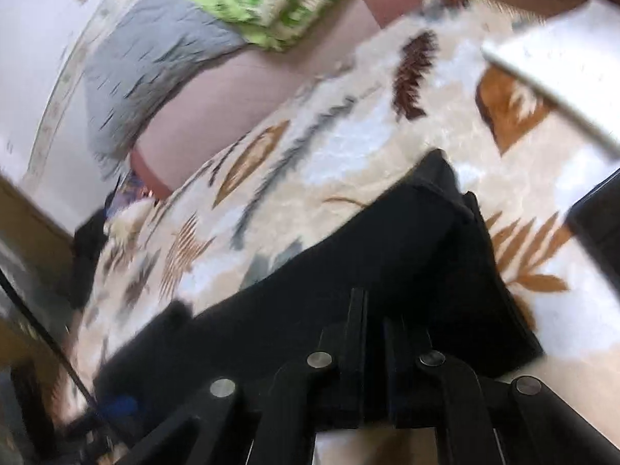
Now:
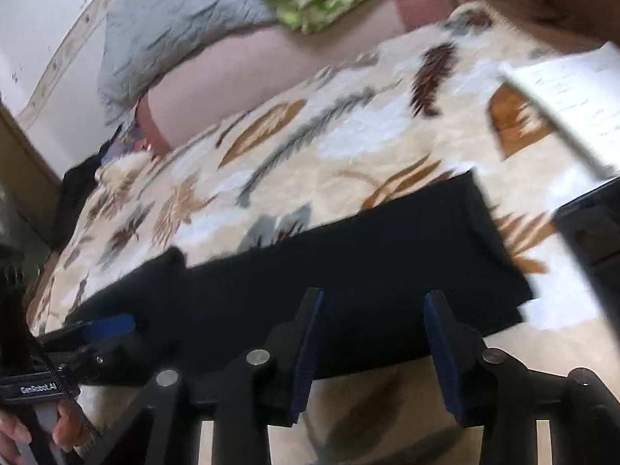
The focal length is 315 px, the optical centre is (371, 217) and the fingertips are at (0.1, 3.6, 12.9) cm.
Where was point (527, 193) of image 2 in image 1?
[534, 192]
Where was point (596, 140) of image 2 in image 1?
[603, 113]
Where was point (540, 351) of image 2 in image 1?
[566, 388]
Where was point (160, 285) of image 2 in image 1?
[169, 342]
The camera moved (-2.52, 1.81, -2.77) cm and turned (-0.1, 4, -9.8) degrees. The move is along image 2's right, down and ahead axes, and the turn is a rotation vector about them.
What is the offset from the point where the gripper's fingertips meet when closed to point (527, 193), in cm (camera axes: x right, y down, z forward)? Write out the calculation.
Match in image 1: (534, 192)
Lens distortion: too large to triangulate
Depth ≈ 20.9 cm
Right of the camera ≈ 11.4 cm
Down from the camera ≈ -1.7 cm
Offset = (right, down, depth) - fingertips = (11.4, -1.7, 20.9) - (0.1, 3.6, 12.9) = (11.3, -5.3, 8.0) cm
Between the fingers? no
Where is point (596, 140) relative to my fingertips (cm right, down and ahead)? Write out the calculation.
Match in image 1: (603, 113)
Lens distortion: too large to triangulate
Depth ≈ 19.8 cm
Right of the camera ≈ 17.9 cm
Down from the camera ≈ -6.1 cm
Offset = (right, down, depth) - fingertips = (17.9, -6.1, 19.8) - (0.1, 3.6, 12.9) = (17.8, -9.7, 6.9) cm
Between the fingers? no
